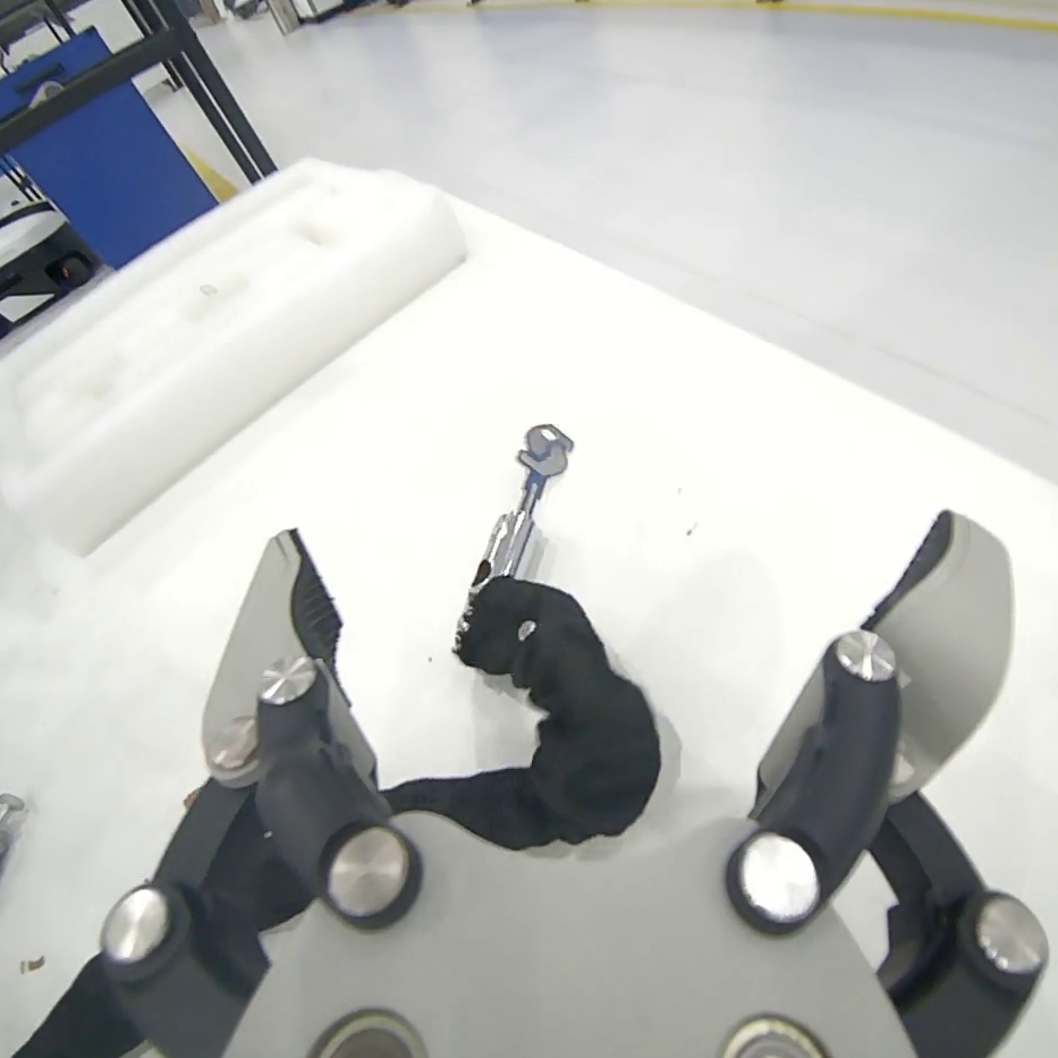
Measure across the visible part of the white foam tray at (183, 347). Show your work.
Actual size ≈ 30.3 cm
Edge pixels: (1, 490), (403, 177)
Size in the image = √((403 − 1)² + (490 − 177)²) = 509 px
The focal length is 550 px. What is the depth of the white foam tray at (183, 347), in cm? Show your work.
Depth = focal length × actual size ÷ size in the image = 550 × 30.3 ÷ 509 = 32.7 cm
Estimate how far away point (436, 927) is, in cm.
5.4
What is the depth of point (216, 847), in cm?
7.3
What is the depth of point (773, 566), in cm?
19.9
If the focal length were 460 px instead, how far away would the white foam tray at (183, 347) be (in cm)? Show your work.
Depth = focal length × actual size ÷ size in the image = 460 × 30.3 ÷ 509 = 27.4 cm
